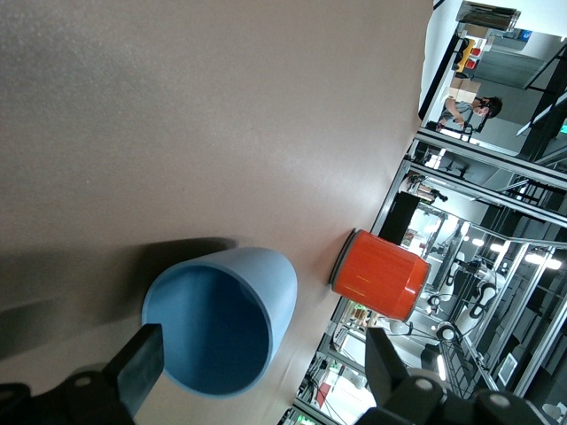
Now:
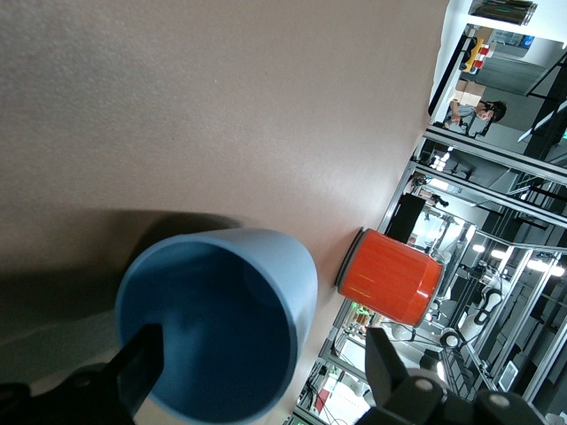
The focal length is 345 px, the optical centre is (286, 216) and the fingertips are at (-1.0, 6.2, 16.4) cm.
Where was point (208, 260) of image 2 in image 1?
[209, 278]
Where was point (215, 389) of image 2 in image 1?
[216, 373]
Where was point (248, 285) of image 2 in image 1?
[242, 292]
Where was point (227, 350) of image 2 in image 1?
[224, 344]
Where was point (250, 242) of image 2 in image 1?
[240, 263]
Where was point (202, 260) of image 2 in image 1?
[204, 278]
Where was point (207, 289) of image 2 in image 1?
[209, 297]
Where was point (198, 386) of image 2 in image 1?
[203, 371]
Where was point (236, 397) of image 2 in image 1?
[231, 379]
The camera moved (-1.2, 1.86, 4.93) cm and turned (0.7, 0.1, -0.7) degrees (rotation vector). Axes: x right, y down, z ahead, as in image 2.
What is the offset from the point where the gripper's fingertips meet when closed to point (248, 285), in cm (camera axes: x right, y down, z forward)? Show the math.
Match in image 1: (242, 292)
Lens distortion: small
With the camera's turn undone = (242, 292) rotated by (-0.7, -0.1, 0.7) degrees = (240, 296)
Parallax in y = 296 - 285 = 11 px
Pixels from centre = 296 - 216 = 80 px
Depth = (focal length * move down - pixels from centre * move ahead) / parallax = (345 * 1.86 - 80 * 4.93) / 11 = (641.7 - 394.4) / 11 = 247.3 / 11 = 22.5 cm
Right of the camera = (x - centre x) * depth / focal length = (248 - 286) * 22.5 / 345 = -2.5 cm
Down from the camera = (y - centre y) * depth / focal length = (285 - 216) * 22.5 / 345 = 4.5 cm
From the fingertips = (right, down, depth) - fingertips = (-2.5, 4.5, 22.5) - (-1.0, 6.2, 16.4) = (-1.5, -1.7, 6.1) cm
Between the fingers? no
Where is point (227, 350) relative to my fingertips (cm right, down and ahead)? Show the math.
Match in image 1: (224, 344)
Lens distortion: small
With the camera's turn undone = (224, 344) rotated by (-0.7, -0.1, 0.7) degrees = (221, 348)
Parallax in x = 221 - 227 = -6 px, too small to triangulate
Depth ~ 17.5 cm
Right of the camera = (x - centre x) * depth / focal length = (227 - 286) * 17.5 / 345 = -3.0 cm
Down from the camera = (y - centre y) * depth / focal length = (350 - 216) * 17.5 / 345 = 6.8 cm
From the fingertips = (right, down, depth) - fingertips = (-3.0, 6.8, 17.5) - (-1.0, 6.2, 16.4) = (-2.0, 0.6, 1.1) cm
Between the fingers? maybe
